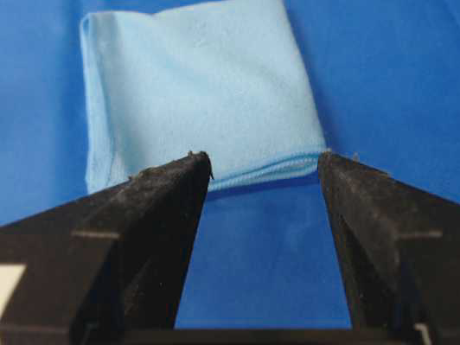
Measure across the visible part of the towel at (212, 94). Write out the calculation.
Real size ≈ 14.3 cm
Edge pixels: (87, 108), (309, 85)
Size in the image = √((309 - 87)² + (108 - 85)²) = 223 px
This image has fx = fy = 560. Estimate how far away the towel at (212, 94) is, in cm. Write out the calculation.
Depth = focal length × real size / size in the image = 560 × 14.3 / 223 = 35.9 cm
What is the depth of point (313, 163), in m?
0.34
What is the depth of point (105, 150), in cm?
33.8
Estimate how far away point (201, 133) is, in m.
0.35
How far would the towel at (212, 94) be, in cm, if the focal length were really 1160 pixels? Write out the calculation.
Depth = focal length × real size / size in the image = 1160 × 14.3 / 223 = 74.4 cm
